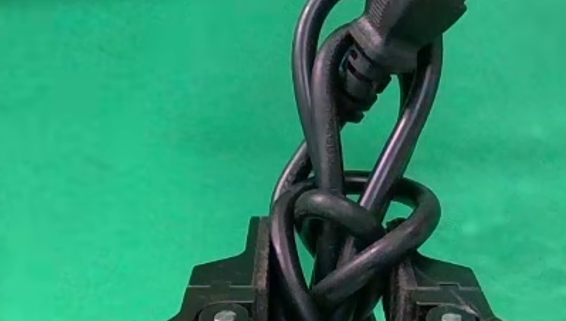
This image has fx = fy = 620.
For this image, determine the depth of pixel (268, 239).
151 mm
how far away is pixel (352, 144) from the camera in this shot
257 mm
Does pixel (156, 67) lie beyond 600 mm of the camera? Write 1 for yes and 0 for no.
0
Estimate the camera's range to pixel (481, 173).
247 mm
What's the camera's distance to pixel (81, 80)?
275 mm
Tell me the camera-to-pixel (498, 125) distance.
246 mm
